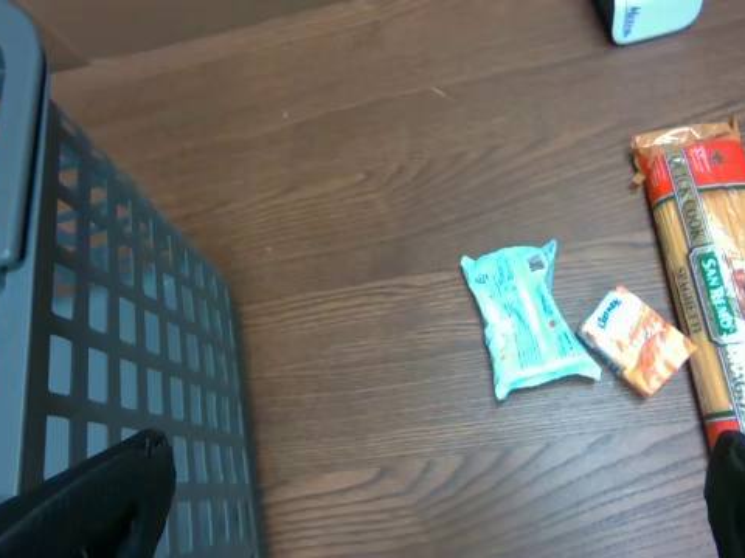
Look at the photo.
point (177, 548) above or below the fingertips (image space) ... below
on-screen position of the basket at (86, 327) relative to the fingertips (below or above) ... above
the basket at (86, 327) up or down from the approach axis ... down
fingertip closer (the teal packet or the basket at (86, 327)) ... basket
